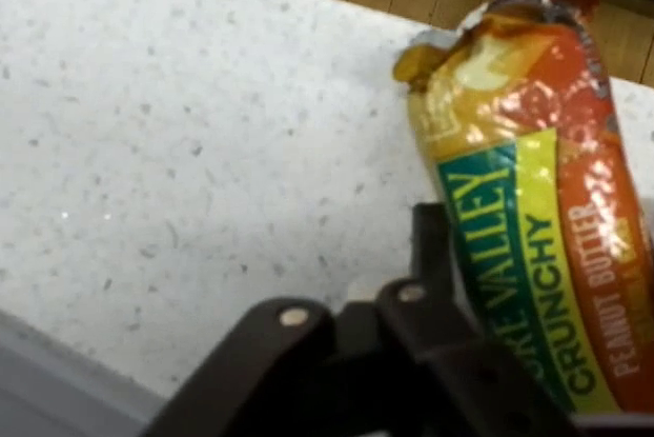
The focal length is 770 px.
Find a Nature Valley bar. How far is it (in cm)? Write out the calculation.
Position in the image: (553, 215)
Opposite edges: (451, 236), (635, 192)
Size in pixels = √((635 - 451)² + (236 - 192)²) = 189 px
True size ≈ 3.7 cm
Distance = focal length × true size / size in pixels = 770 × 3.7 / 189 = 15.1 cm
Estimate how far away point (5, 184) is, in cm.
18.6
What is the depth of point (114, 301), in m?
0.18
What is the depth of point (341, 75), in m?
0.18
